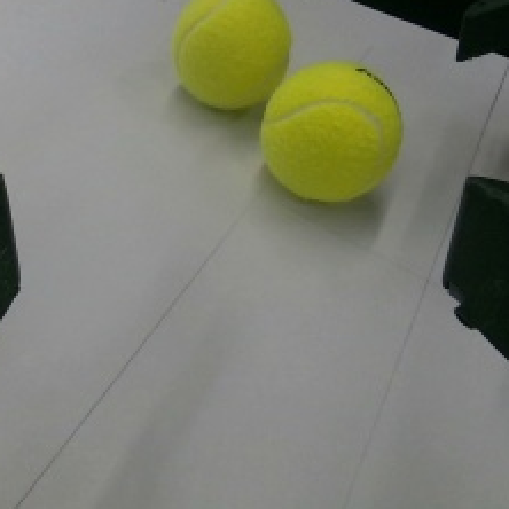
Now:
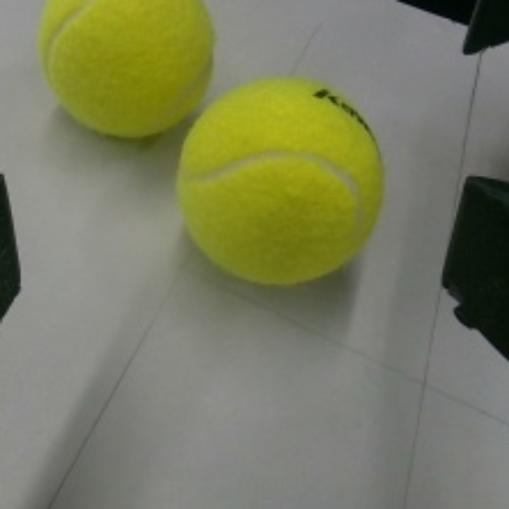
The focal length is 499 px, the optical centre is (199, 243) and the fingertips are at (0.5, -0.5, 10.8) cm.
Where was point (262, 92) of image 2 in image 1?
[322, 67]
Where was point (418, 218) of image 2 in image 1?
[436, 180]
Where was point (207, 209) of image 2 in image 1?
[281, 138]
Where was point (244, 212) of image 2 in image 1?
[305, 137]
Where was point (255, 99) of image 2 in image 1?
[318, 70]
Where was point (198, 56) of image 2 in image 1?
[280, 51]
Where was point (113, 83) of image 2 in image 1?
[223, 65]
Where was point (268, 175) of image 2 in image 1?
[323, 114]
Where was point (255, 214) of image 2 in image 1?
[313, 138]
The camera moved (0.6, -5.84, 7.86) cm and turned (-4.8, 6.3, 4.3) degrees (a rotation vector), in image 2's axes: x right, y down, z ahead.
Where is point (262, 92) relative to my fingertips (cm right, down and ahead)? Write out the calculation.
Match in image 1: (322, 67)
Lens distortion: small
Corrected for the turn = (322, 67) rotated by (4.8, -6.3, -4.3) degrees = (253, 16)
Parallax in y = 16 − 92 = -76 px
Pixels from centre = 16 − 243 = -227 px
Depth = (focal length × move down − pixels from centre × move ahead) / parallax = (499 × (-5.84) − (-227) × 7.86) / (-76) = (-2914.16 − (-1784.22)) / (-76) = -1129.94 / (-76) = 14.9 cm
Right of the camera = (x − centre x) × depth / focal length = (262 − 199) × 14.9 / 499 = 1.9 cm
Down from the camera = (y − centre y) × depth / focal length = (92 − 243) × 14.9 / 499 = -4.5 cm
From the fingertips = (right, down, depth) − fingertips = (1.9, -4.5, 14.9) − (0.5, -0.5, 10.8) = (1.4, -4.0, 4.1) cm
Between the fingers? no
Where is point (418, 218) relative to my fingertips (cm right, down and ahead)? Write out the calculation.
Match in image 1: (436, 180)
Lens distortion: small
Corrected for the turn = (436, 180) rotated by (4.8, -6.3, -4.3) degrees = (368, 126)
Parallax in y = 126 − 218 = -92 px
Pixels from centre = 126 − 243 = -117 px
Depth = (focal length × move down − pixels from centre × move ahead) / parallax = (499 × (-5.84) − (-117) × 7.86) / (-92) = (-2914.16 − (-919.62)) / (-92) = -1994.54 / (-92) = 21.7 cm
Right of the camera = (x − centre x) × depth / focal length = (418 − 199) × 21.7 / 499 = 9.5 cm
Down from the camera = (y − centre y) × depth / focal length = (218 − 243) × 21.7 / 499 = -1.1 cm
From the fingertips = (right, down, depth) − fingertips = (9.5, -1.1, 21.7) − (0.5, -0.5, 10.8) = (9.0, -0.6, 10.9) cm
Between the fingers? no
